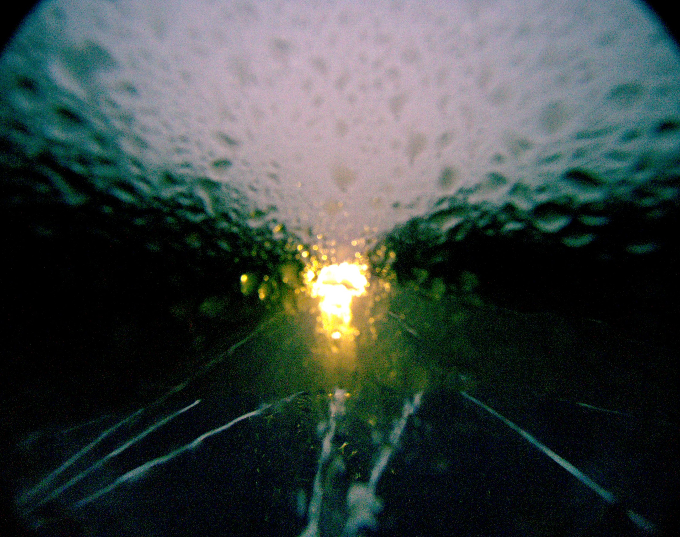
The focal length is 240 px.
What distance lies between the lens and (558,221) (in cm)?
1190

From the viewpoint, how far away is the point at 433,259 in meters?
26.5

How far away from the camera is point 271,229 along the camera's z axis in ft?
200

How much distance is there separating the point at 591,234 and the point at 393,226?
5143cm

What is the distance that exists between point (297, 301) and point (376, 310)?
5418mm

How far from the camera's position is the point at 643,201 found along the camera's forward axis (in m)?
8.35

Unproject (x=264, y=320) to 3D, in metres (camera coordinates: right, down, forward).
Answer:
(-2.68, 1.70, 8.28)

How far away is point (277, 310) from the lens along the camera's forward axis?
10331 millimetres

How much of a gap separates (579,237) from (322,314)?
38.6 feet

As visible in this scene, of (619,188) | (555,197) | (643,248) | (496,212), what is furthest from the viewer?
(496,212)

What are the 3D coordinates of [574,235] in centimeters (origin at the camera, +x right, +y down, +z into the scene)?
(1101, -167, 1127)

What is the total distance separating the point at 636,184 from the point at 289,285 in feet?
93.8

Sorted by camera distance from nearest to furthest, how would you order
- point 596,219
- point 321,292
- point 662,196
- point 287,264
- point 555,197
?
point 321,292
point 662,196
point 596,219
point 555,197
point 287,264

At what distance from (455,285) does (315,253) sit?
176 feet

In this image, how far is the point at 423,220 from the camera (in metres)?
41.3

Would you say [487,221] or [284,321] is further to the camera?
[487,221]

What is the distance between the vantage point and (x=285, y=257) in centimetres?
3131

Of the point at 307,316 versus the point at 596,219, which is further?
the point at 596,219

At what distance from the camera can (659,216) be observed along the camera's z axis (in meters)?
8.10

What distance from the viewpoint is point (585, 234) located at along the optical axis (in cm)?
1033

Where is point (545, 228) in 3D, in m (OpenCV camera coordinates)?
(11.28, -2.34, 13.18)

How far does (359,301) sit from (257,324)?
17.6ft
